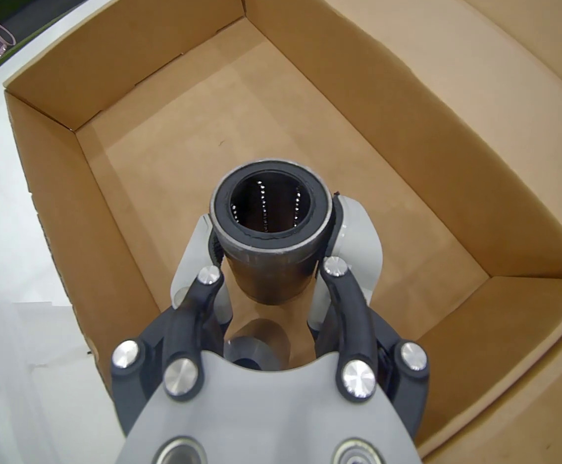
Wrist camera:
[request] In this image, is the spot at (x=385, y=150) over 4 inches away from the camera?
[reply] yes
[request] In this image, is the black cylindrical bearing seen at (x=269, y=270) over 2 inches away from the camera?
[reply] yes
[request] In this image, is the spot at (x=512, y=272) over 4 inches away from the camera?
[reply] yes
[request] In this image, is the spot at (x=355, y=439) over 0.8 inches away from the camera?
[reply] yes
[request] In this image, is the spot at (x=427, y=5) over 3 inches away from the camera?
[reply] yes
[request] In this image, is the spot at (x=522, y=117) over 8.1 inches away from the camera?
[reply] no
